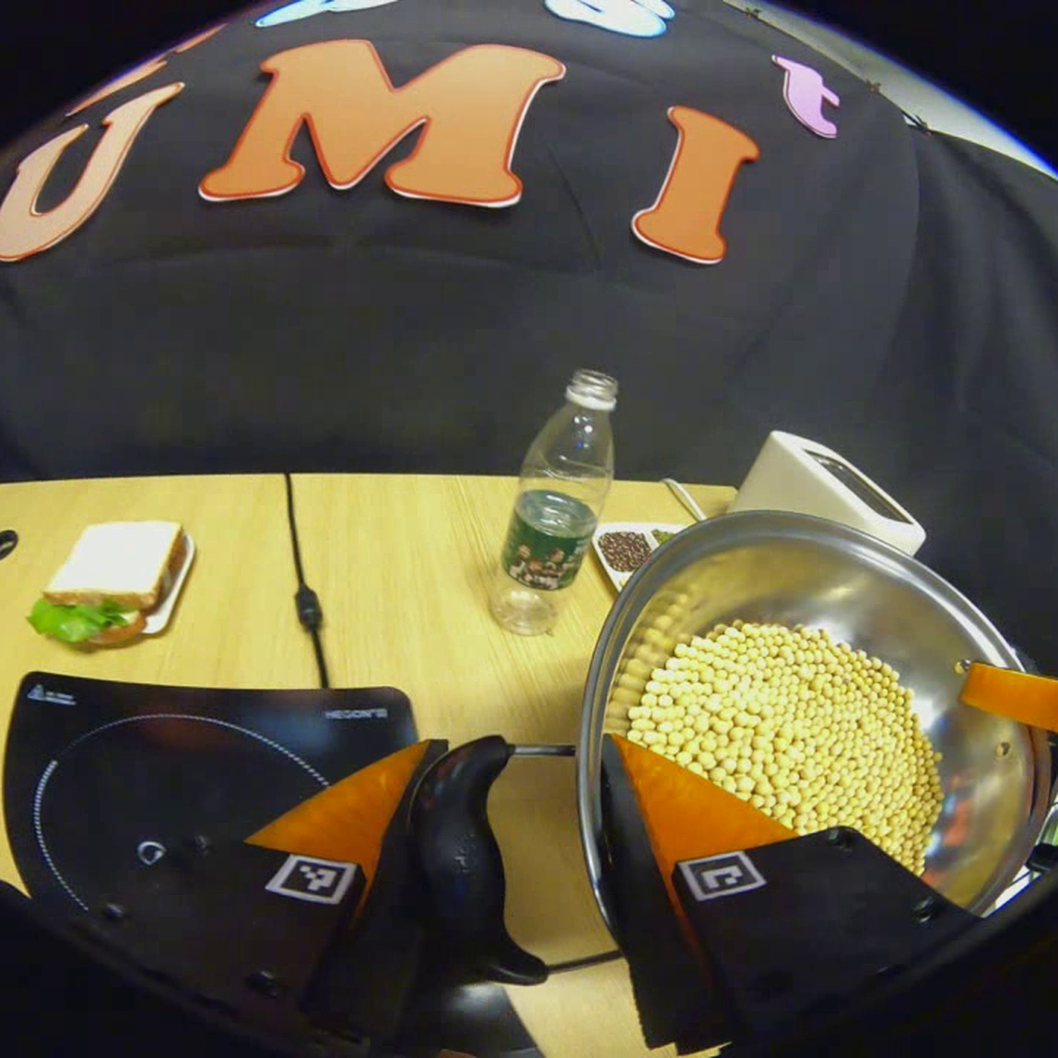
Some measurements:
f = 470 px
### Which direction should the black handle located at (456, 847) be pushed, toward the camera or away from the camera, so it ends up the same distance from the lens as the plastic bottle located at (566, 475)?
away from the camera

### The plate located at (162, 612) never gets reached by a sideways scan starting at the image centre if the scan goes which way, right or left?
right

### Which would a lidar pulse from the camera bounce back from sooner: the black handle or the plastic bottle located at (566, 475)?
the black handle

